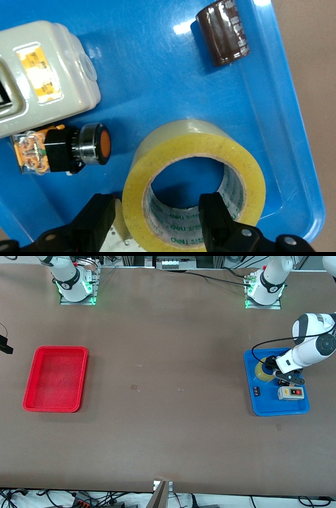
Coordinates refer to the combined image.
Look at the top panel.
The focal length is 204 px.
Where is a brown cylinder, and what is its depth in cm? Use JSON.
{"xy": [223, 32], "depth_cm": 14.5}
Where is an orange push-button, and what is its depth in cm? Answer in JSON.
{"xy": [65, 149], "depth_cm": 15.5}
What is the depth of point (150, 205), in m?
0.179
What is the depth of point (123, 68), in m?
0.171
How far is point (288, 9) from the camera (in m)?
0.169
